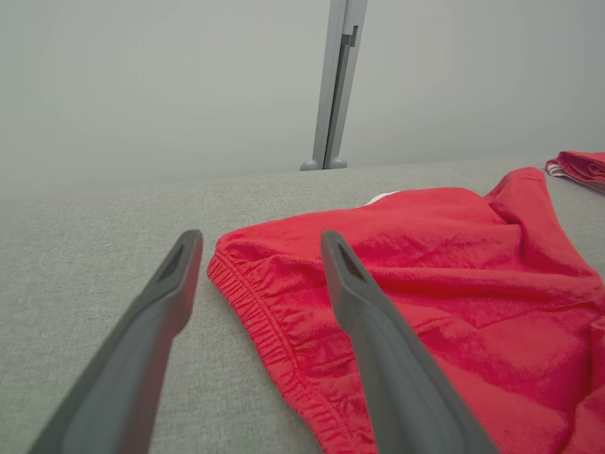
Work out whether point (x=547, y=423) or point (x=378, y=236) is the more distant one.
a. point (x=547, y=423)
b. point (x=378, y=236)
b. point (x=378, y=236)
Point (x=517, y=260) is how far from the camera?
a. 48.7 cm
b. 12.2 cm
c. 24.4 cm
c. 24.4 cm
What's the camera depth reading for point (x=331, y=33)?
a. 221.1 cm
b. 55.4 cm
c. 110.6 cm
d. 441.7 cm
b. 55.4 cm
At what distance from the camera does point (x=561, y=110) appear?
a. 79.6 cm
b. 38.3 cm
a. 79.6 cm
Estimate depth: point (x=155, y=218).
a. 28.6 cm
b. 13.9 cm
a. 28.6 cm
